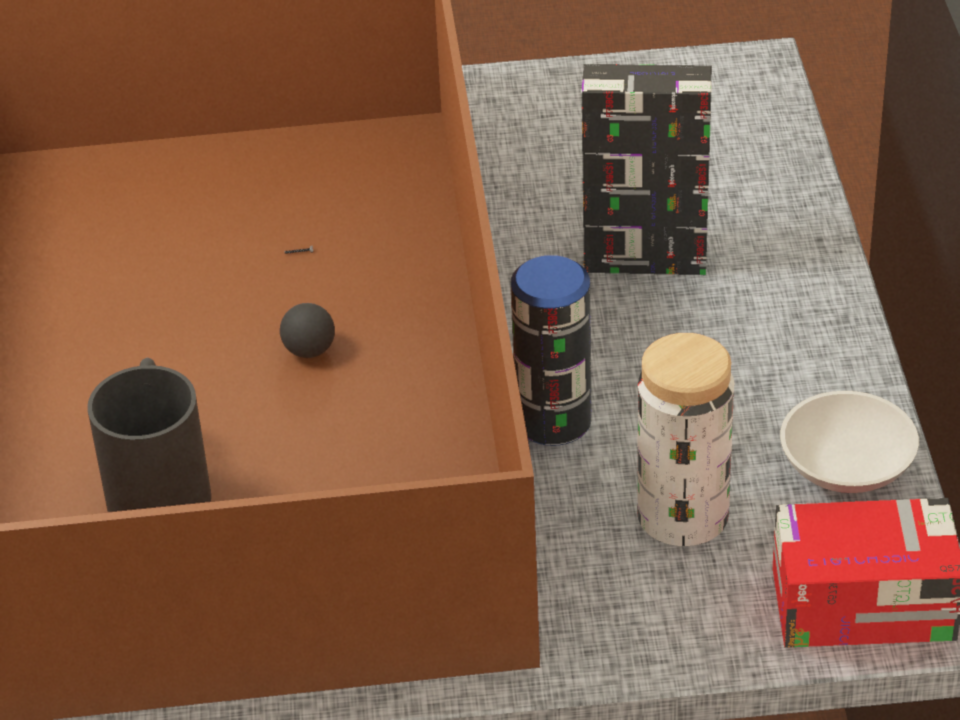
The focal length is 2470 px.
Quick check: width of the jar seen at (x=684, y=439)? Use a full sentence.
The real-world width of the jar seen at (x=684, y=439) is close to 0.06 m.
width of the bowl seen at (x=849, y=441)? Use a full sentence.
Measured across, the bowl seen at (x=849, y=441) comes to 0.09 m.
